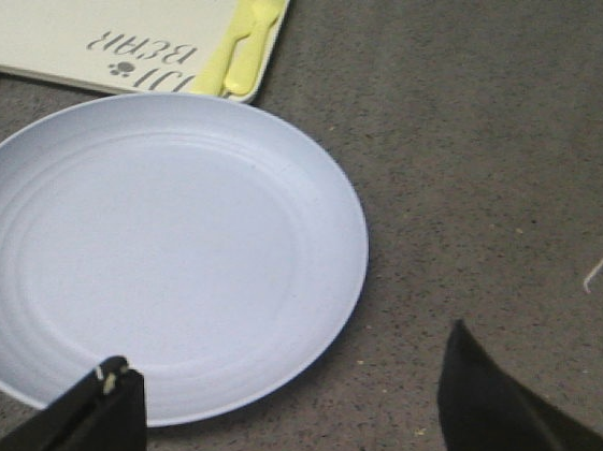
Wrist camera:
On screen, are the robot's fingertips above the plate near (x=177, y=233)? no
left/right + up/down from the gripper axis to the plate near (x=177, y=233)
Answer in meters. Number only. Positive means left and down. (0.066, 0.036)
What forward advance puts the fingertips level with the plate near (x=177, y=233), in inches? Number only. 8.1
